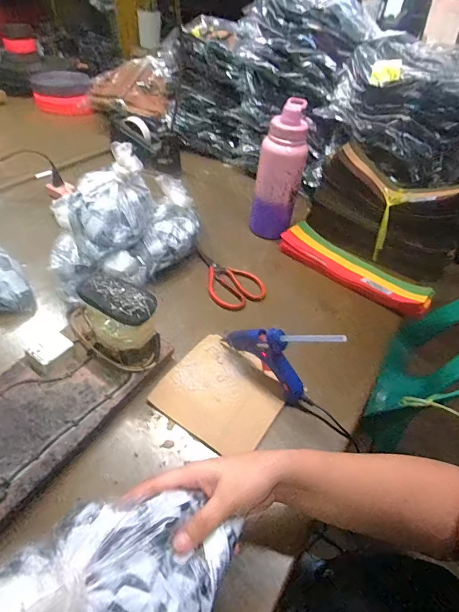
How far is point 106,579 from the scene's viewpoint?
0.26 m

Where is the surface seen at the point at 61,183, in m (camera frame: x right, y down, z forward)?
(-0.398, -0.289, 0.857)

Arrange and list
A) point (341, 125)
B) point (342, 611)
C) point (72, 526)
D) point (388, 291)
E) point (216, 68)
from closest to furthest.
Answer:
point (72, 526), point (342, 611), point (388, 291), point (341, 125), point (216, 68)

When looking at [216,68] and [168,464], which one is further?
[216,68]

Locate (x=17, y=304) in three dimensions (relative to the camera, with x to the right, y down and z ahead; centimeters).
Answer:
(-33.9, -0.3, 57.8)

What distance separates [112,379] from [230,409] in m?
0.17

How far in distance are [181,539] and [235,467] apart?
7.4 cm

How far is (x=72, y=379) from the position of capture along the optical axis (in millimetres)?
476

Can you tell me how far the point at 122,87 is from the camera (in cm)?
114.7

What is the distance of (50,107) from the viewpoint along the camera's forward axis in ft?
4.18

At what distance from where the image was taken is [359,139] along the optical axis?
29.95 inches

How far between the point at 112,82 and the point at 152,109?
0.21 metres

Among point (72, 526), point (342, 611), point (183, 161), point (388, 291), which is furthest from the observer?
point (183, 161)

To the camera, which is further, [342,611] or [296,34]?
[296,34]

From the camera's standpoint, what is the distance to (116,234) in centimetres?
61.2

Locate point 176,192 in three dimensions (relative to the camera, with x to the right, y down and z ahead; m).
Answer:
(-0.104, -0.222, 0.707)

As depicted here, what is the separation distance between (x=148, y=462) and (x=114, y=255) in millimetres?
347

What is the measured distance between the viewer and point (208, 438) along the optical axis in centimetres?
46.4

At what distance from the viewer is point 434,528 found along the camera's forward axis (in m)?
0.33

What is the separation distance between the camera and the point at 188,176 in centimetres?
105.7

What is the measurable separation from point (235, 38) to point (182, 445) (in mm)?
1058

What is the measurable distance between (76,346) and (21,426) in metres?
0.12
